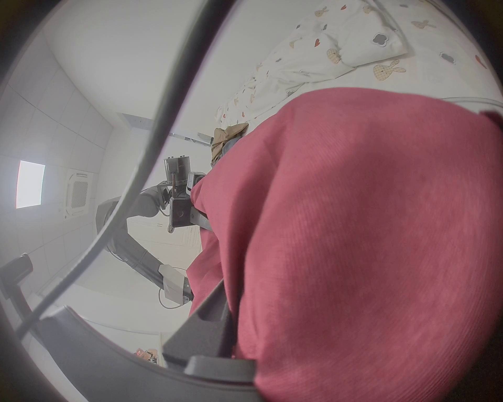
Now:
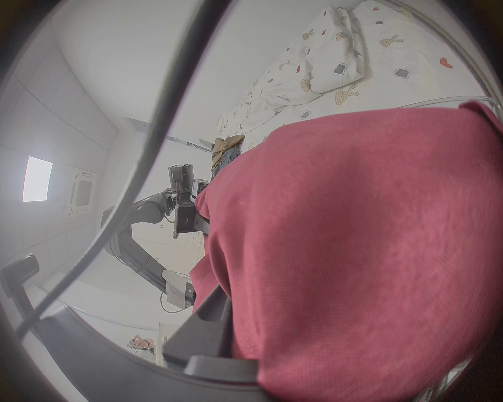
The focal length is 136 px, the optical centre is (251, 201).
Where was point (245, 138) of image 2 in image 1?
[249, 127]
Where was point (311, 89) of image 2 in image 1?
[342, 60]
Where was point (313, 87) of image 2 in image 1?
[344, 58]
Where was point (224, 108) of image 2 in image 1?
[223, 97]
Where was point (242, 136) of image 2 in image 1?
[245, 124]
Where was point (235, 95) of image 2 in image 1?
[235, 82]
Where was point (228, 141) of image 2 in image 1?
[229, 131]
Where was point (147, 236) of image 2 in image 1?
[146, 236]
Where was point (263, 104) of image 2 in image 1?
[273, 83]
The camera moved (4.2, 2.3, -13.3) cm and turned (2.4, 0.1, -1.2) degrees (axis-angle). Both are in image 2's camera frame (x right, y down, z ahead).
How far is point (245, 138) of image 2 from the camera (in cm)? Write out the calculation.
Same point in image 1: (249, 127)
Lens distortion: too large to triangulate
Depth ≈ 97.4 cm
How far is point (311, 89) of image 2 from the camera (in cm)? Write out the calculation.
Same point in image 1: (342, 60)
Lens distortion: too large to triangulate
Depth ≈ 35.3 cm
